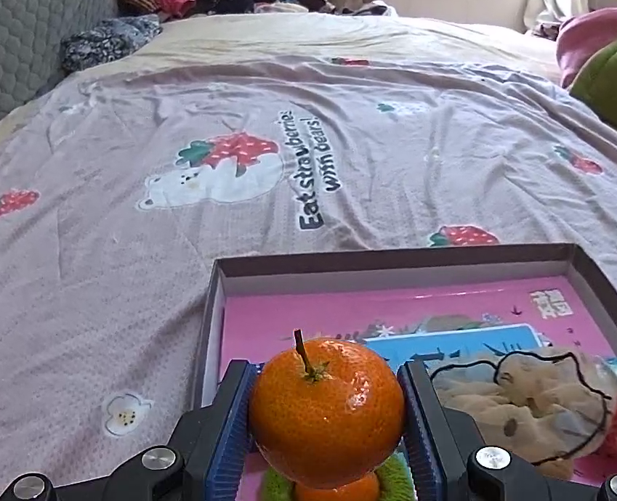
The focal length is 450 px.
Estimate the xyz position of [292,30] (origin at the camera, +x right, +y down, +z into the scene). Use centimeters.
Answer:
(-5.1, -62.4, 116.4)

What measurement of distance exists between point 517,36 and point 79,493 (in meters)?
1.597

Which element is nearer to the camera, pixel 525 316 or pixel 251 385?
pixel 251 385

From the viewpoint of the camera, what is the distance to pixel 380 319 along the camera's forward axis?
313 millimetres

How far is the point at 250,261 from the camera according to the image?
1.076ft

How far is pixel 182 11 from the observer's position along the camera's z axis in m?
1.446

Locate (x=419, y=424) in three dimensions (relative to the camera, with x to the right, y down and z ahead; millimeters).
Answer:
(24, 38, 90)

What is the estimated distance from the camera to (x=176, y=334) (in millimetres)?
300

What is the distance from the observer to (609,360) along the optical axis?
0.220 meters

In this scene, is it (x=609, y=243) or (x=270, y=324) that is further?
(x=609, y=243)

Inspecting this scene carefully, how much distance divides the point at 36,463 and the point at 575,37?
0.981m

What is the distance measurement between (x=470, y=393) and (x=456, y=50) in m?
1.036

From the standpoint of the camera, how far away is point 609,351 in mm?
275

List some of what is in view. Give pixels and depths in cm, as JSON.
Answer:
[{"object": "bed", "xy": [121, 210], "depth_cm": 41.8}, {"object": "shallow box", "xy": [585, 306], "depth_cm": 31.2}, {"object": "tangerine", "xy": [328, 420], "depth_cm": 9.3}]

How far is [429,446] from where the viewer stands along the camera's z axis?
83 mm

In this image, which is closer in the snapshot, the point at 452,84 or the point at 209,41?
the point at 452,84

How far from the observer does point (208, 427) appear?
0.089m

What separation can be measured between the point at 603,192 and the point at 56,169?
26.21 inches
